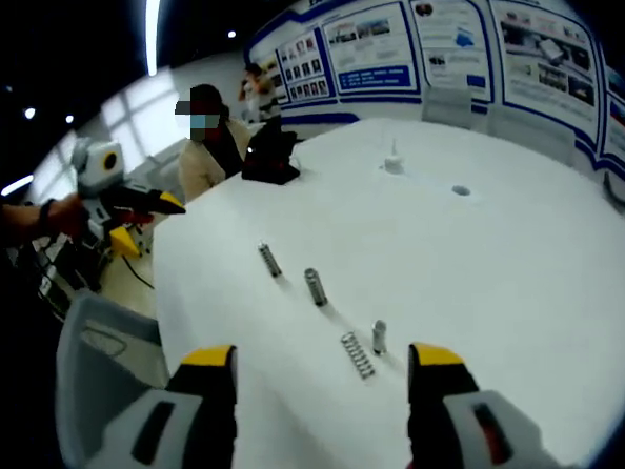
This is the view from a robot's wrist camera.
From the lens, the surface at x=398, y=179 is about 18.1 in away.
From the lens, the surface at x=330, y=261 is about 12.5 in away.
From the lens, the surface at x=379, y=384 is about 6.7 in away.
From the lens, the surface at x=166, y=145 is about 130.9 in away.
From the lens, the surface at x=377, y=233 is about 13.3 in away.
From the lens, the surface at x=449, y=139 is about 24.6 in away.
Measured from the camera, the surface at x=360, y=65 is 76.9 in away.
